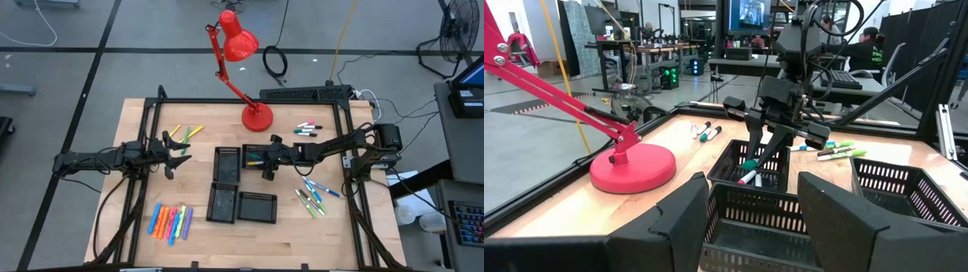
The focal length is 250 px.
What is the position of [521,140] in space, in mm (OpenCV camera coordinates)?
(-2149, 18, 2517)

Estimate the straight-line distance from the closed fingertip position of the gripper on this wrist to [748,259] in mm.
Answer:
164

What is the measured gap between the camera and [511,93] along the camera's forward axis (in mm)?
3980

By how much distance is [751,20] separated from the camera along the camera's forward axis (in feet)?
3.538

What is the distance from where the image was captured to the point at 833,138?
25.80 inches

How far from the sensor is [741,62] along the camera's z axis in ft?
3.588

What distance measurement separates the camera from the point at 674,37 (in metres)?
3.837

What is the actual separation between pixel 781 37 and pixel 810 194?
12.59 inches

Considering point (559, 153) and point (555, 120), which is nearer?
point (559, 153)

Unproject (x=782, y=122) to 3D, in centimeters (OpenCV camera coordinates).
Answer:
(8.9, -2.6, 39.9)

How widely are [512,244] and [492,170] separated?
2.692 metres

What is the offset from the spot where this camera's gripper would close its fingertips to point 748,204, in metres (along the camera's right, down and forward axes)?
(0.017, 0.071, 0.225)

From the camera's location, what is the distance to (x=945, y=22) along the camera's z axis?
2.794m

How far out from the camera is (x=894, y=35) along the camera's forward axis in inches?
145.84

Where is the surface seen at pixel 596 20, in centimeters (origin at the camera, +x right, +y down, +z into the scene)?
(-186.5, -167.6, 344.9)

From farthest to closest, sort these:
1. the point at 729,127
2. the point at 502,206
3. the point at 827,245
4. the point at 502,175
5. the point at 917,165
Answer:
the point at 502,175 > the point at 729,127 > the point at 917,165 > the point at 502,206 > the point at 827,245

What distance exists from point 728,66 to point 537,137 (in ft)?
8.262

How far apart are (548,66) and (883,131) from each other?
4590mm

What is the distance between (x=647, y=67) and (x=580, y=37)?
1069 millimetres

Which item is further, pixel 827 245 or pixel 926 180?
pixel 926 180

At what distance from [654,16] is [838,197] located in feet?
14.512

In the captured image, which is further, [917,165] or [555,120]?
[555,120]

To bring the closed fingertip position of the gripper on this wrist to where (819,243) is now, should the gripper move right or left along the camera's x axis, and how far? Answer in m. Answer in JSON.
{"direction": "right", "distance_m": 0.022}

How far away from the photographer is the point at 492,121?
294.9cm

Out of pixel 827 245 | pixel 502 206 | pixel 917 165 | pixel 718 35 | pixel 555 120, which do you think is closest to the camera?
pixel 827 245

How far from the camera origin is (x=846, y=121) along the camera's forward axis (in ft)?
2.288

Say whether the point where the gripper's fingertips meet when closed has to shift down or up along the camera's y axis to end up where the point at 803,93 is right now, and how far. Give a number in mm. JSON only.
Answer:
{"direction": "up", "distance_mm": 87}
